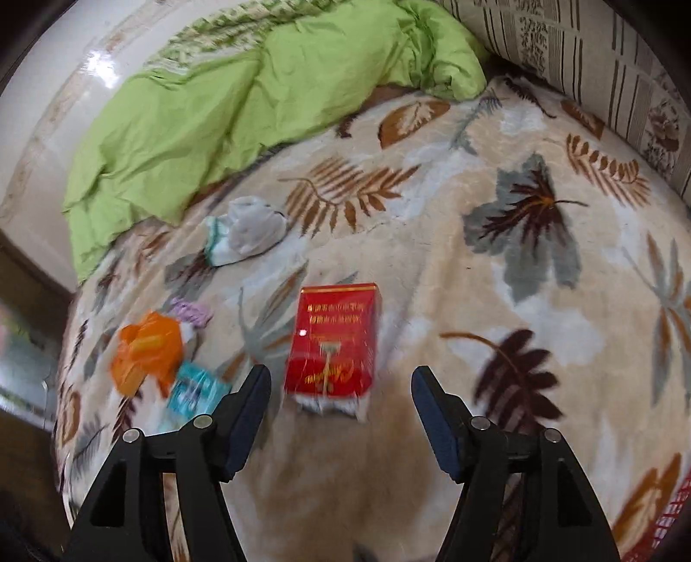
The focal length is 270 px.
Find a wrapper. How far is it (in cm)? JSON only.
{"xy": [329, 373], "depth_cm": 15.6}
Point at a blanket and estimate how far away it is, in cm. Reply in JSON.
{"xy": [255, 77], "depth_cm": 32.8}
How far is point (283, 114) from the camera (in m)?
0.363
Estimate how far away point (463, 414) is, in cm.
7.8
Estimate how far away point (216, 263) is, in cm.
26.7
